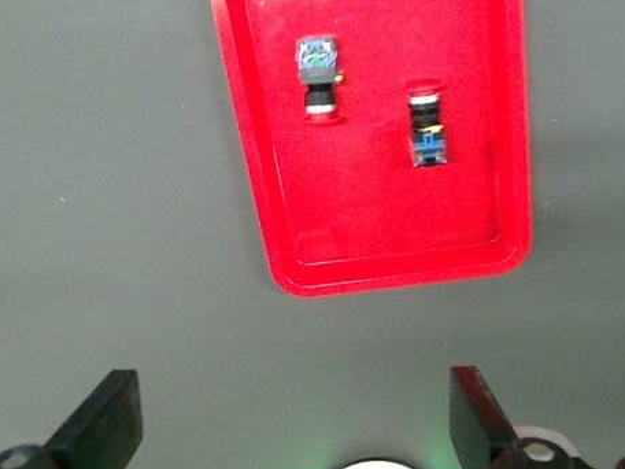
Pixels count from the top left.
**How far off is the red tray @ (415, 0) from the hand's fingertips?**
around 40.8 centimeters

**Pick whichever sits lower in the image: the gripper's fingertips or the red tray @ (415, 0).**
the gripper's fingertips

